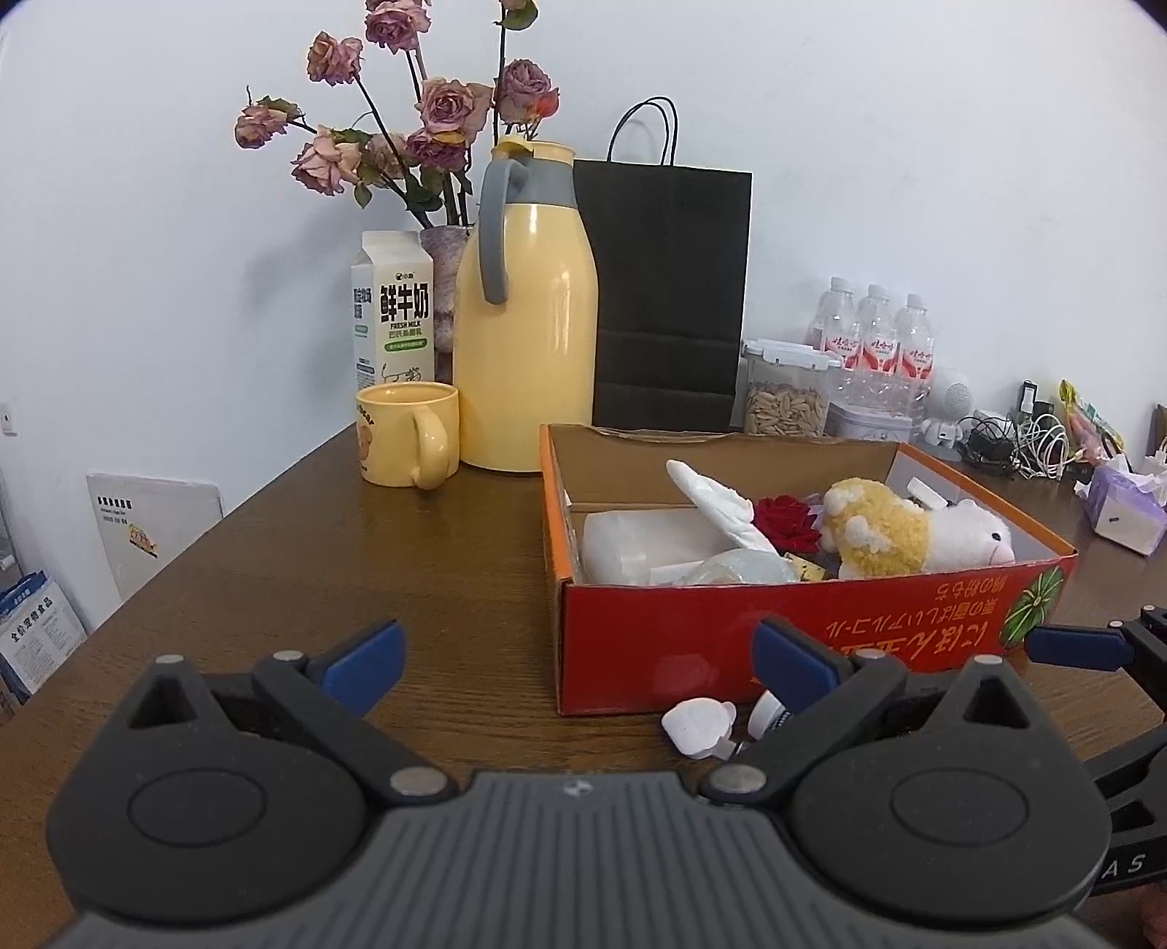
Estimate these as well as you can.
The yellow-and-white plush toy lies at roughly 10.4 in from the camera.
The span of the yellow thermos from edge to edge is 5.2 in.
Of the yellow thermos and the seed jar, the one nearer the lens is the yellow thermos.
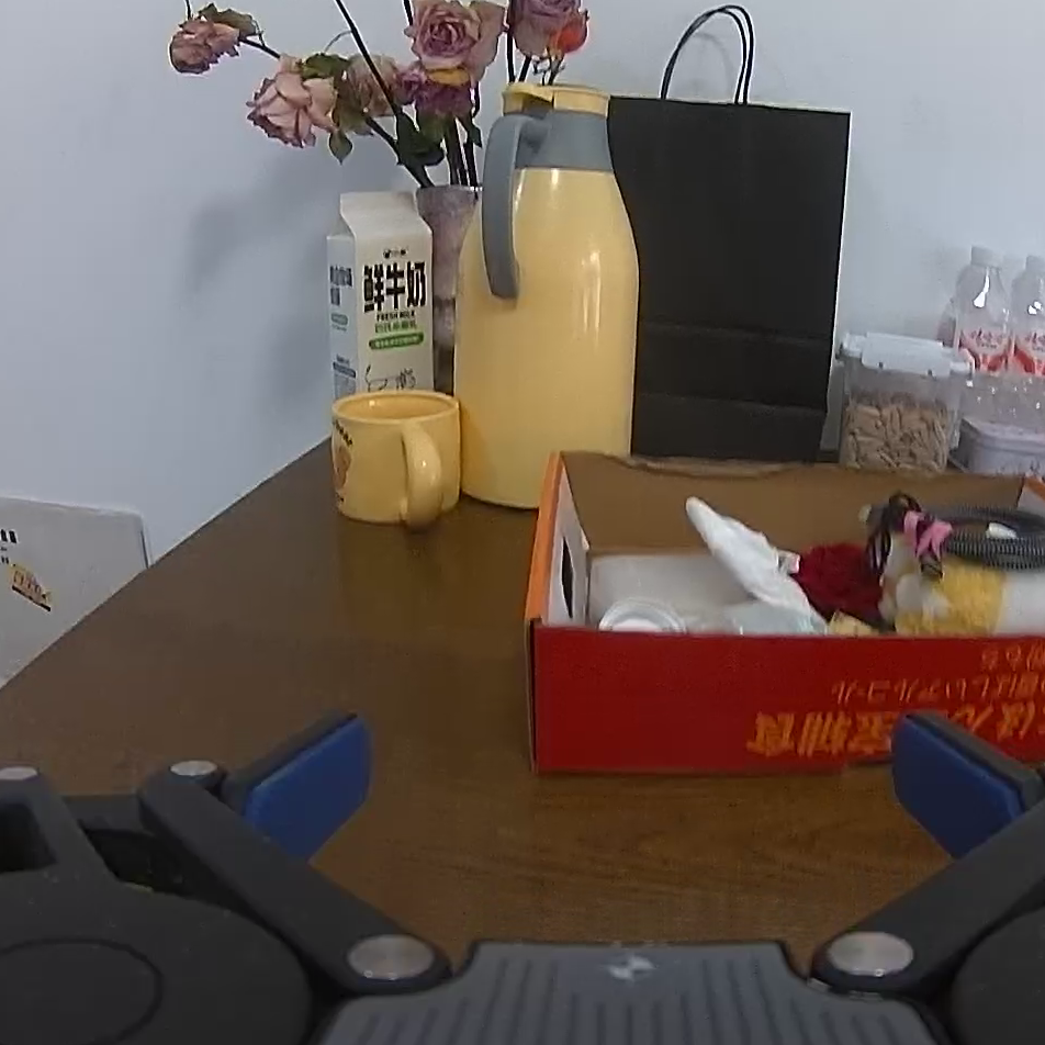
The black paper bag lies at roughly 26.8 in from the camera.
Of the seed jar and the yellow mug, the one nearer the lens is the yellow mug.
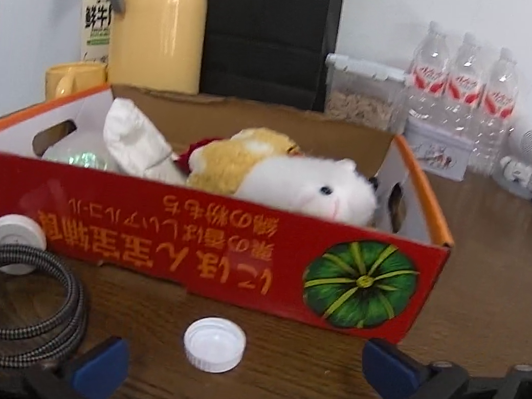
The red cardboard box lies at roughly 7.7 in from the camera.
